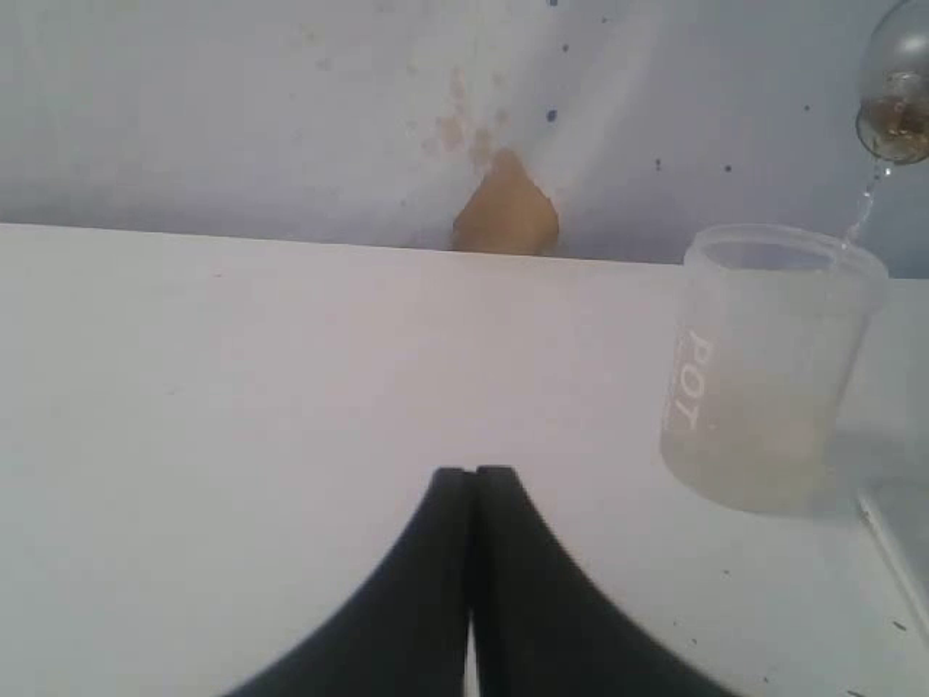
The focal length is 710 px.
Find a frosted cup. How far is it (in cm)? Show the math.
Location: (770, 381)
Opposite edges: (710, 499), (800, 230)
Size in pixels = √((800 - 710)² + (499 - 230)²) = 284 px
Real size ≈ 15.3 cm
Distance = focal length · real size / size in pixels = 710 · 15.3 / 284 = 38.2 cm
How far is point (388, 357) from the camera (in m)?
0.503
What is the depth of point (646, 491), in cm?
40.3
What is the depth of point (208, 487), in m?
0.389
